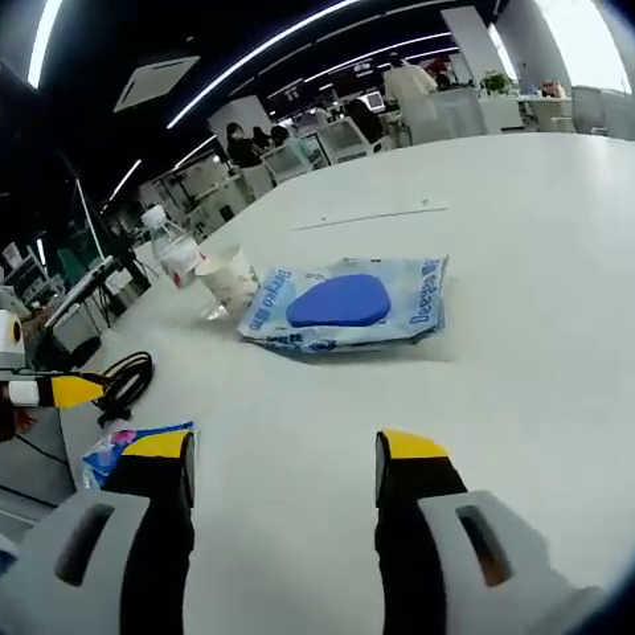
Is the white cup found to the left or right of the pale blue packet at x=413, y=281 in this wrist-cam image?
Left.

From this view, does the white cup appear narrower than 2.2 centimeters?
No.

